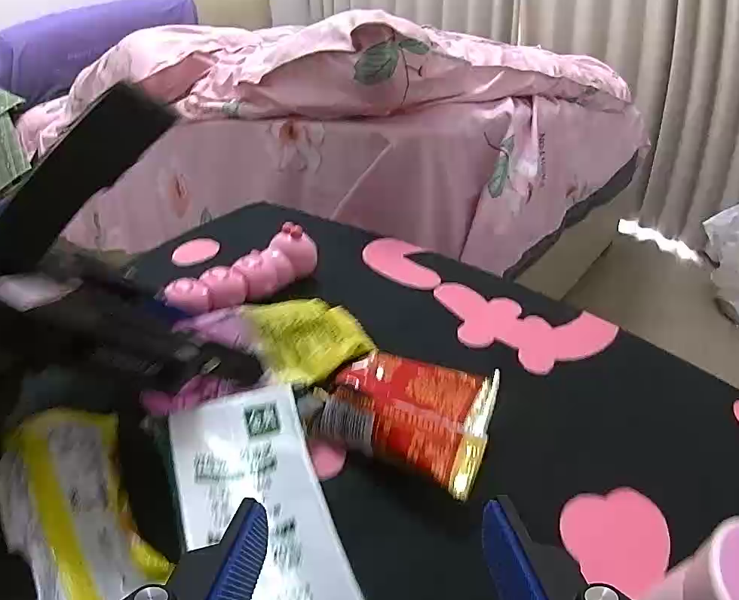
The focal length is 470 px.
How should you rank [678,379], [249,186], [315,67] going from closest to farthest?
[678,379], [315,67], [249,186]

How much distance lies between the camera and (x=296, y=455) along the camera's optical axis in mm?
167

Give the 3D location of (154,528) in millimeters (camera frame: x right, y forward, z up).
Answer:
(-90, 161, -90)

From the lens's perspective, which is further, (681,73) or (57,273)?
(681,73)

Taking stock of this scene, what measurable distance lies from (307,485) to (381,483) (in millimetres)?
49

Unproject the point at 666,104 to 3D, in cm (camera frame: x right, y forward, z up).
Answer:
(122.9, 157.6, 90.4)

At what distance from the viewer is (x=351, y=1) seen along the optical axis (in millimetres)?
2358

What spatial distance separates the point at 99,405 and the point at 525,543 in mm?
222

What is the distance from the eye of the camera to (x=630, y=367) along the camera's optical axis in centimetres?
28.5

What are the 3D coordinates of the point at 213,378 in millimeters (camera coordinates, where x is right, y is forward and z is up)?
(-65, 187, -31)

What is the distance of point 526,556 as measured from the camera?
81 millimetres

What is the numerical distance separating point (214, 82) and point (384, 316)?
22.44 inches

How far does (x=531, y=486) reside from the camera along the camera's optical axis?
0.650ft

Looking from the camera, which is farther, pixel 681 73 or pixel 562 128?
pixel 681 73

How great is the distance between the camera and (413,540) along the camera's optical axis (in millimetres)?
170

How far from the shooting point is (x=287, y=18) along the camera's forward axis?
2.521m

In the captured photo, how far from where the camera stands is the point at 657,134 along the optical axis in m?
1.665

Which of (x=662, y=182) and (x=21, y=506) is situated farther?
(x=662, y=182)

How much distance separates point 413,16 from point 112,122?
2574mm

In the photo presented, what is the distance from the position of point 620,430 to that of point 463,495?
12.5 centimetres

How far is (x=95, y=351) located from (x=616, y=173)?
4.308 ft

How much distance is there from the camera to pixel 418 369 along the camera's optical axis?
222mm

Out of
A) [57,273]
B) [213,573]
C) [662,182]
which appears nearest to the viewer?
[213,573]
